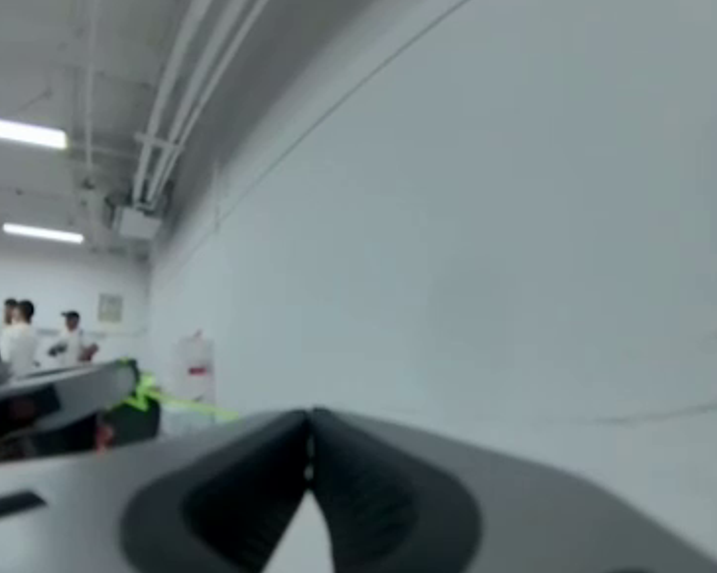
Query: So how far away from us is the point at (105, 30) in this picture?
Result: roughly 1.36 m
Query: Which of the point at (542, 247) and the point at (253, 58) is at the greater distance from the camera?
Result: the point at (253, 58)
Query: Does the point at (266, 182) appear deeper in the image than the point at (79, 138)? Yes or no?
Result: no
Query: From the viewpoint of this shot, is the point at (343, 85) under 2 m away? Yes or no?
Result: yes
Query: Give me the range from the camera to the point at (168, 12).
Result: roughly 1.46 m
